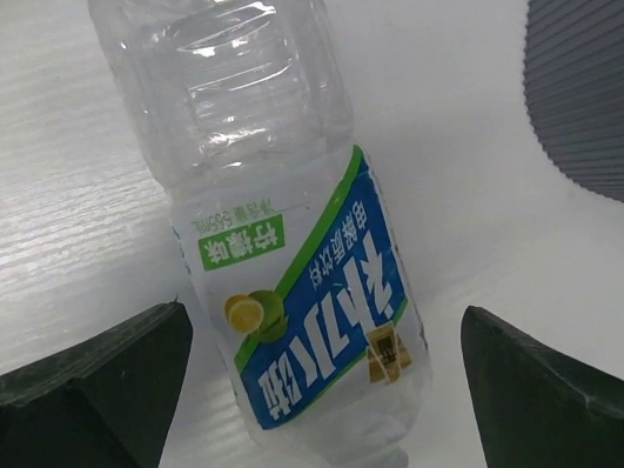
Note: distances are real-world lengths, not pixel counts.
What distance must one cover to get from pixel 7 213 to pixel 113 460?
0.385ft

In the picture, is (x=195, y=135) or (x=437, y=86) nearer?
(x=195, y=135)

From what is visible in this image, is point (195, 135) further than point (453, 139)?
No

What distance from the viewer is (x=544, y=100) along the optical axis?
0.716 ft

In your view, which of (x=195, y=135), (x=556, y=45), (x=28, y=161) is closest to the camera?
(x=195, y=135)

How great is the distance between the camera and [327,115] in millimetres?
144

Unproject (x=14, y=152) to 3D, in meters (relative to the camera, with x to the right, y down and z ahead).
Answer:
(-0.103, -0.028, 0.183)

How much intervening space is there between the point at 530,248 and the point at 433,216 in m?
0.052

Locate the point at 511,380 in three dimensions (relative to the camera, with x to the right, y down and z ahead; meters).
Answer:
(0.041, 0.030, 0.101)

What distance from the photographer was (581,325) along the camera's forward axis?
23.9cm

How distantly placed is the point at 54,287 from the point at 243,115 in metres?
0.101

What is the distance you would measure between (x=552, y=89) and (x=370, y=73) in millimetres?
78

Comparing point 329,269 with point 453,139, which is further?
point 453,139

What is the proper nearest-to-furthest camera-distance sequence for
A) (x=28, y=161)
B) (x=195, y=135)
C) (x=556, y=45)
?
(x=195, y=135) → (x=28, y=161) → (x=556, y=45)

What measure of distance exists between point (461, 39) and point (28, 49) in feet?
0.554

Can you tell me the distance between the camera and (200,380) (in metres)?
0.198

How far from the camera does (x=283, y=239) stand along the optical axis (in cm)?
13.9

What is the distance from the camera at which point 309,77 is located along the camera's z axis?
142 millimetres

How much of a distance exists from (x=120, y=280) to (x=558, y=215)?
194 millimetres

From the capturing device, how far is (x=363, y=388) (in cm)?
14.6

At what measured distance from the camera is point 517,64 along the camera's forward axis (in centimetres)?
22.9

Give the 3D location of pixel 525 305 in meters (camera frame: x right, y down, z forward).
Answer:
(0.100, 0.033, 0.232)

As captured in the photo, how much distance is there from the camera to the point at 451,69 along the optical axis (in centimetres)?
22.1
